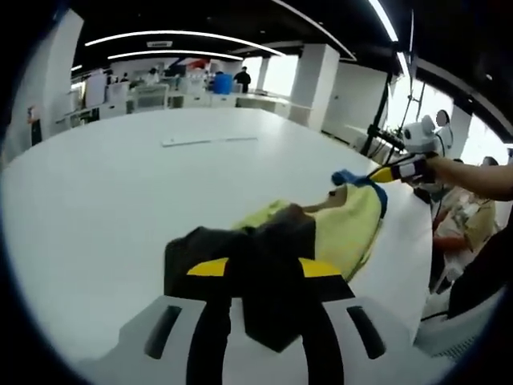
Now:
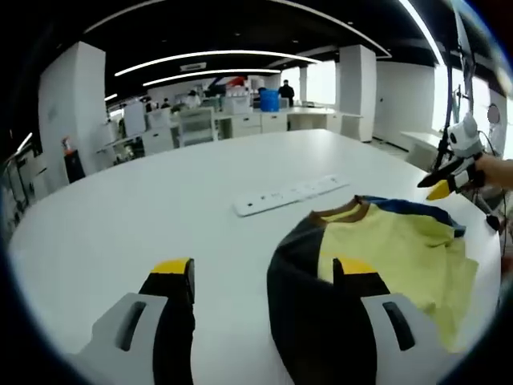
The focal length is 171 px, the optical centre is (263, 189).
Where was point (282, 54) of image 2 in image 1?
[248, 42]
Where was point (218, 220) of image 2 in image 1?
[147, 149]
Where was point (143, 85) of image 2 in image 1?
[107, 58]
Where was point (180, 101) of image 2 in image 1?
[140, 78]
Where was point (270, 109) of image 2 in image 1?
[222, 92]
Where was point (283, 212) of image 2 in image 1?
[195, 146]
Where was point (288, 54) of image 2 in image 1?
[253, 43]
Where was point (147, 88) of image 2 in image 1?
[110, 62]
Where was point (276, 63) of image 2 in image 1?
[240, 51]
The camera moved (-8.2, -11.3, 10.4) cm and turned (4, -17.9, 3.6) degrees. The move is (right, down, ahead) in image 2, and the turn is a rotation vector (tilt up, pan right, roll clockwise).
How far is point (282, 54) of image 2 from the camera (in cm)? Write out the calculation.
Match in image 1: (248, 42)
Lens distortion: too large to triangulate
Depth by eye ≈ 384.6 cm
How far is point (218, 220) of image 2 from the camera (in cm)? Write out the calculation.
Match in image 1: (147, 149)
Lens distortion: too large to triangulate
Depth by eye ≈ 29.9 cm
